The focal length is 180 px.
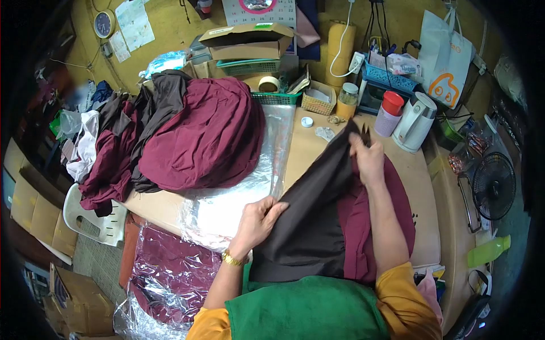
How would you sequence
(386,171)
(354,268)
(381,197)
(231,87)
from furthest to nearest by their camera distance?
(231,87)
(386,171)
(354,268)
(381,197)

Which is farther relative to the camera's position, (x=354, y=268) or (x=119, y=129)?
(x=119, y=129)

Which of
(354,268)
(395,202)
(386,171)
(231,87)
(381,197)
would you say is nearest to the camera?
(381,197)

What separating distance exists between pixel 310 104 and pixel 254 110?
0.706 feet

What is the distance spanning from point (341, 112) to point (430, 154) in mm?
541

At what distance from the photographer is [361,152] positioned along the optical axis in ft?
0.949

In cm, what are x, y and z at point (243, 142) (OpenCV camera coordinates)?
(-7.9, -8.9, 51.1)

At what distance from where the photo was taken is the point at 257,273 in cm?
37.3

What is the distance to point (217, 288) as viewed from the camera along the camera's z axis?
298 mm

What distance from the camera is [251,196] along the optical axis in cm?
48.2

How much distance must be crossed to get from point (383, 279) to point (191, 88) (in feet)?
2.564

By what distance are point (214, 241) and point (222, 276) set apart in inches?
4.95

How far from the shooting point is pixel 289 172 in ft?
1.708

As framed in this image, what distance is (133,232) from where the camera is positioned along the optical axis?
53.0 centimetres

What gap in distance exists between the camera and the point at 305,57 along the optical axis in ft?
2.114

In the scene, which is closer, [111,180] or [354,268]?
[354,268]

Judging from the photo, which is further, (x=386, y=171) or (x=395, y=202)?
(x=386, y=171)

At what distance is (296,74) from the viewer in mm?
682

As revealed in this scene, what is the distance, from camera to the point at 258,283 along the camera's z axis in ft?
1.227

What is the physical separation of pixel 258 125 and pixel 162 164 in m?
0.329

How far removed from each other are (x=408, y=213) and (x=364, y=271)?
0.213 metres

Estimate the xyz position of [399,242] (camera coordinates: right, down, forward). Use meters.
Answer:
(0.266, 0.144, 0.262)

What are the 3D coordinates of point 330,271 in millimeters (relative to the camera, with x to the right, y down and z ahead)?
(136, 224, 332)
